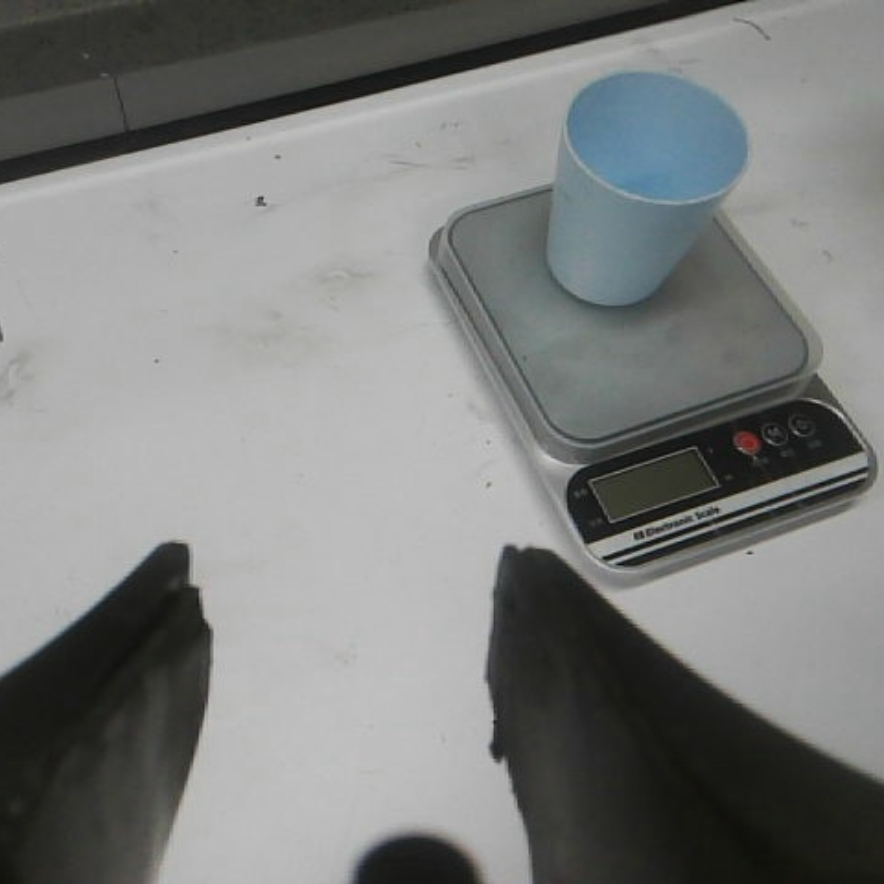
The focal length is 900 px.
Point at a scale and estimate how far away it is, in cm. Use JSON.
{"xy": [680, 424], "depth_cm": 40.3}
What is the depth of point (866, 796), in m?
0.069
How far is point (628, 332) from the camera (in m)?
0.418
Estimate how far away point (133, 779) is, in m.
0.090
